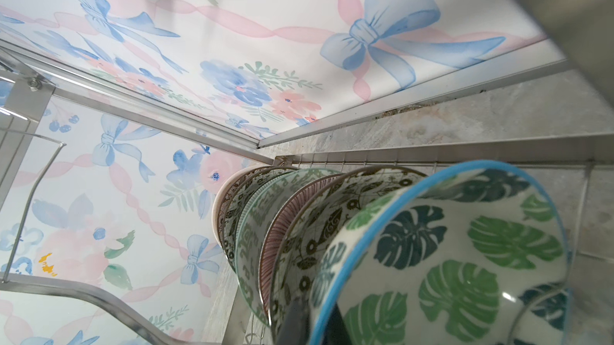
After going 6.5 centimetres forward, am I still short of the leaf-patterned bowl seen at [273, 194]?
yes
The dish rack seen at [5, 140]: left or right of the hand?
left
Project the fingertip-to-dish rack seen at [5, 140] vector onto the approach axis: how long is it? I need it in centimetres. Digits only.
17.5
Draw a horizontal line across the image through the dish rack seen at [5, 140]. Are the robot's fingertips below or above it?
below
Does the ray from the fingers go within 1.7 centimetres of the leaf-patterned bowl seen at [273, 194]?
no
